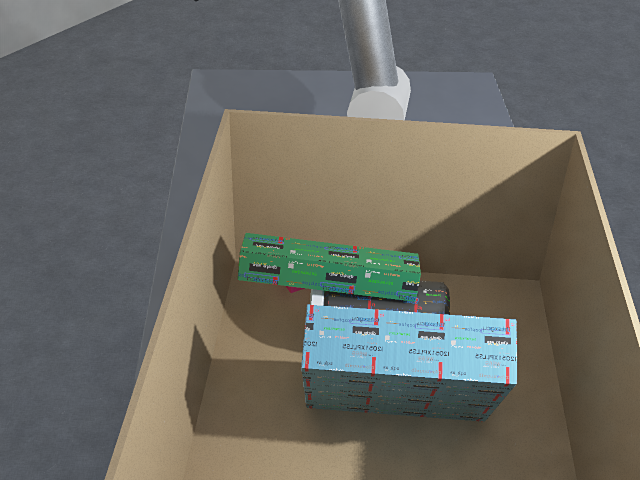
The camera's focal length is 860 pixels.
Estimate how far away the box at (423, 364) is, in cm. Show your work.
True size ≈ 19.0 cm
Opposite edges: (302, 356), (516, 371)
Size in the image = √((516 − 302)² + (371 − 356)²) = 215 px
Depth = focal length × true size / size in the image = 860 × 19.0 / 215 = 76.0 cm
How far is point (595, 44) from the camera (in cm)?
343.2
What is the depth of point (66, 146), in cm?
274.2
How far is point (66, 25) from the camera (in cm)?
340.2
